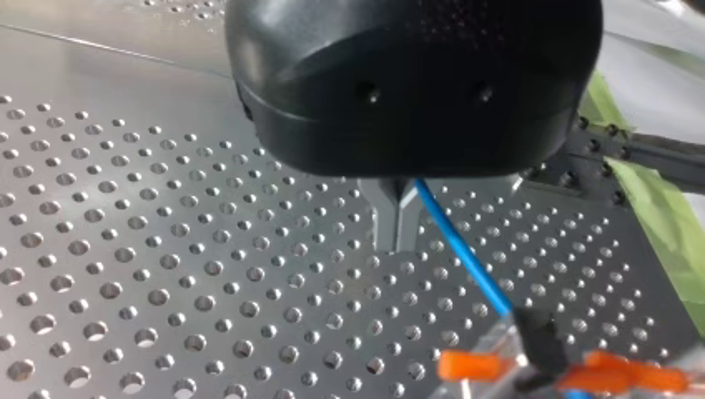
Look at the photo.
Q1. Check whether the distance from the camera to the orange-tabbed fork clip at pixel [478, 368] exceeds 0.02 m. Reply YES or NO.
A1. YES

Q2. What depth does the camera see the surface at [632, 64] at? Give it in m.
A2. 0.557

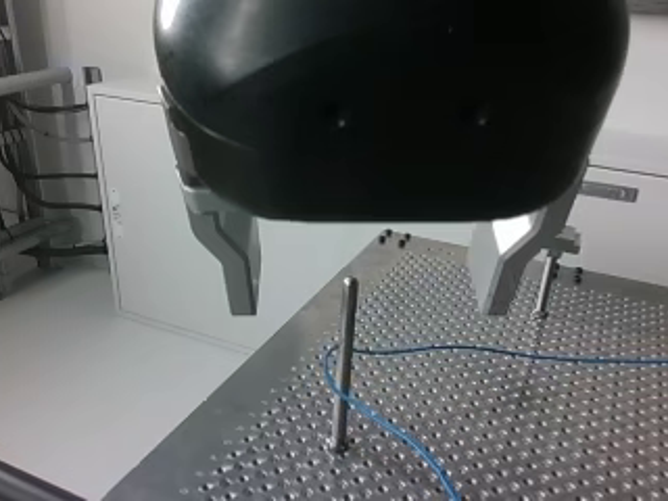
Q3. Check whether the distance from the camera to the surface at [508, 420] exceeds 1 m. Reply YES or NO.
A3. NO

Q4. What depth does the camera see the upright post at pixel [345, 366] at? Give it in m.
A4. 0.488

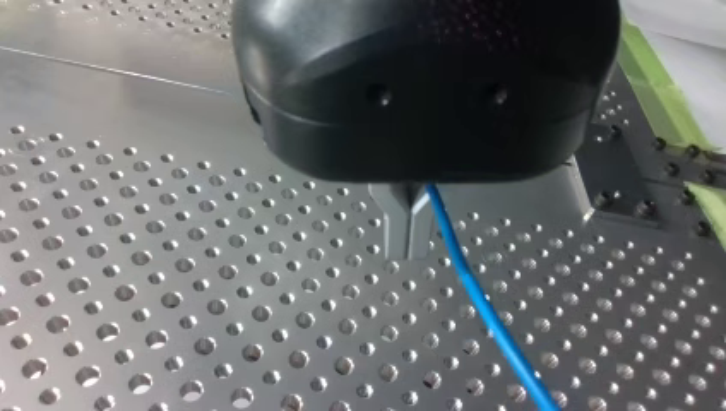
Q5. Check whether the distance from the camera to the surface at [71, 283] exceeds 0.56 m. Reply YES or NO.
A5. NO

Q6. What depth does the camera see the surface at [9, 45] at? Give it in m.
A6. 0.330

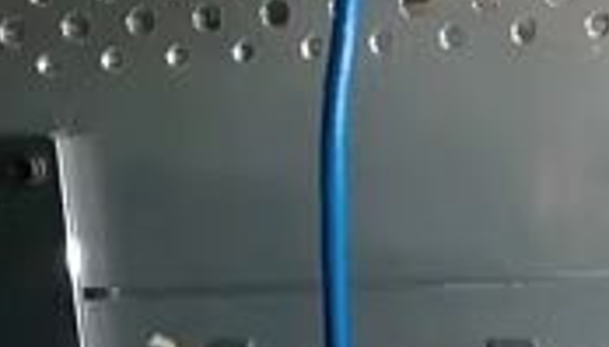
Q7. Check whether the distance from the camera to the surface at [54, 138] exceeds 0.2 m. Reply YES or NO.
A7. YES

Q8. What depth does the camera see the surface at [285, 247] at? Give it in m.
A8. 0.313

